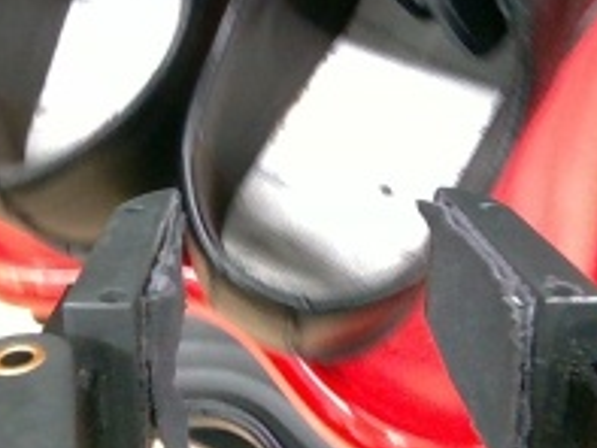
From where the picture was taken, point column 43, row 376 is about 64 mm away.
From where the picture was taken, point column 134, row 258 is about 81 mm away.
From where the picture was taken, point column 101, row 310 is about 71 mm away.
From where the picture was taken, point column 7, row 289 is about 239 mm away.
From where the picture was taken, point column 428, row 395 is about 236 mm away.
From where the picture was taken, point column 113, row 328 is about 71 mm away.
